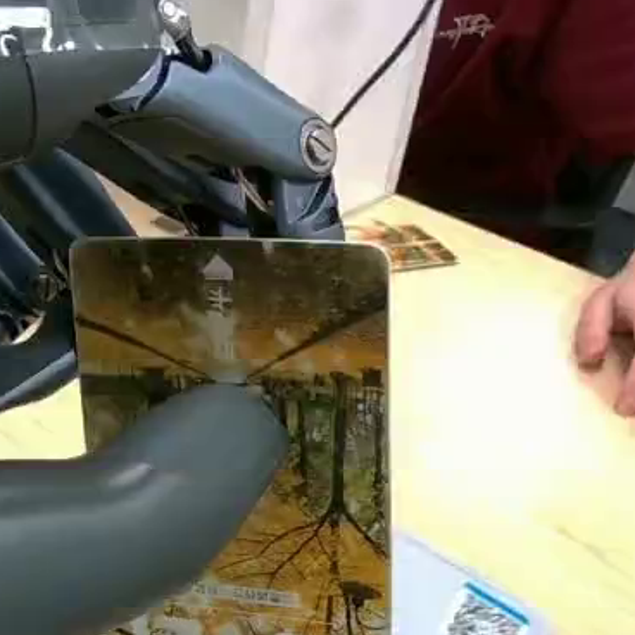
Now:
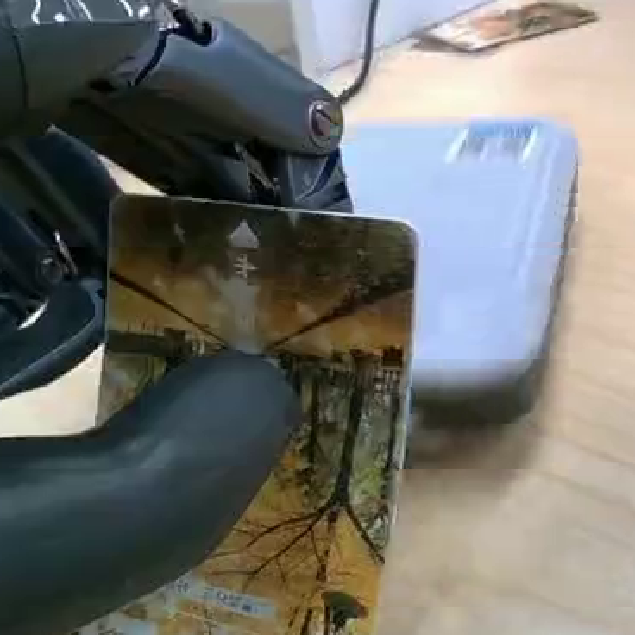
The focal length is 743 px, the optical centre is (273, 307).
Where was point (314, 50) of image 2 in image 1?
hidden
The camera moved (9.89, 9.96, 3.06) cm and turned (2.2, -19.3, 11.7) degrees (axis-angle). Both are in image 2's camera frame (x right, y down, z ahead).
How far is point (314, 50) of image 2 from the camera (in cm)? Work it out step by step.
Match in image 1: hidden, so can't triangulate
Estimated depth ≈ 40.8 cm
